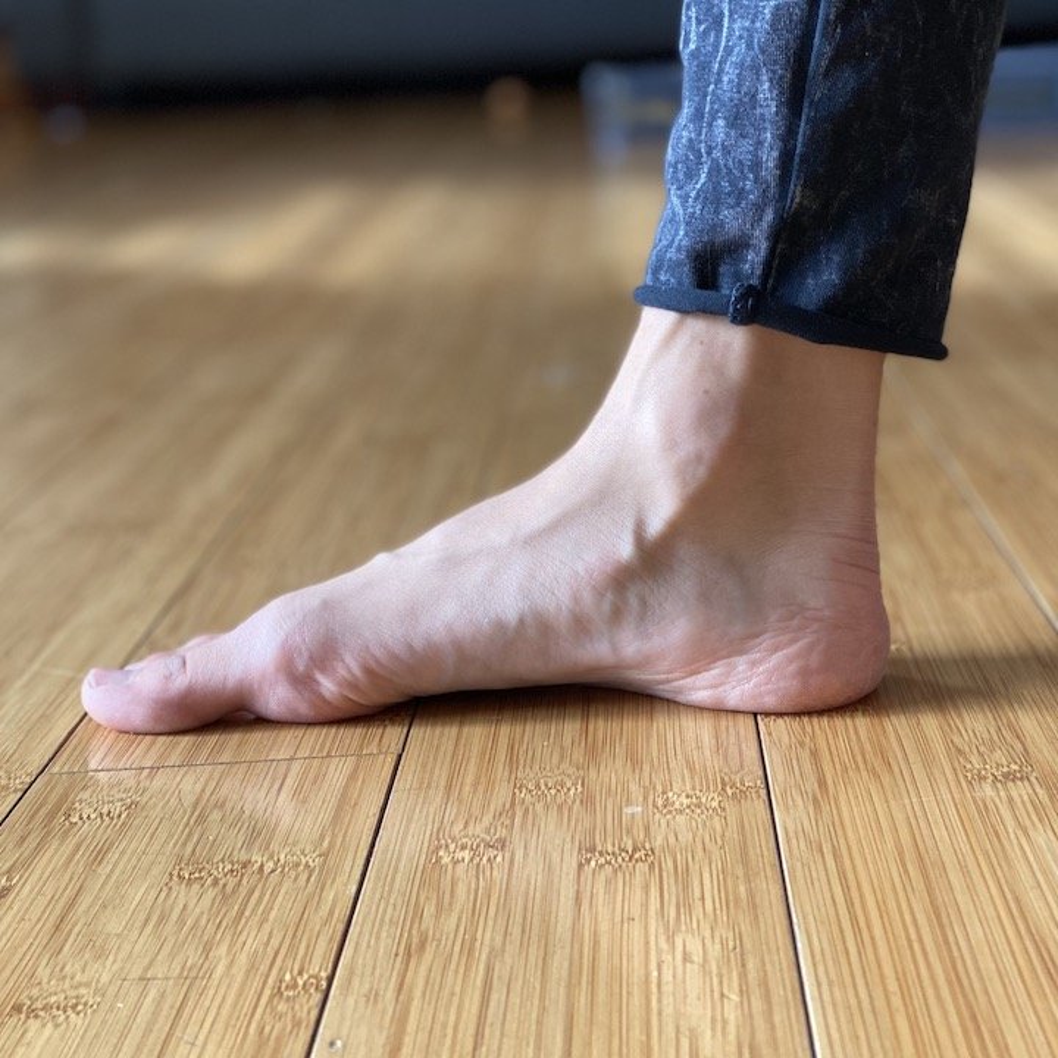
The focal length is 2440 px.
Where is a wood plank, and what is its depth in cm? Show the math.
Position in the image: (570, 891)
Edges: (354, 917), (773, 864)
Size in the image = sqrt((773 - 354)^2 + (917 - 864)^2) = 422 px
Real size ≈ 9.9 cm
Depth = focal length * real size / size in the image = 2440 * 9.9 / 422 = 57.2 cm
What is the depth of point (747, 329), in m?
0.643
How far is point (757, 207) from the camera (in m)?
0.626
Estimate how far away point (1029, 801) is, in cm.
60.5
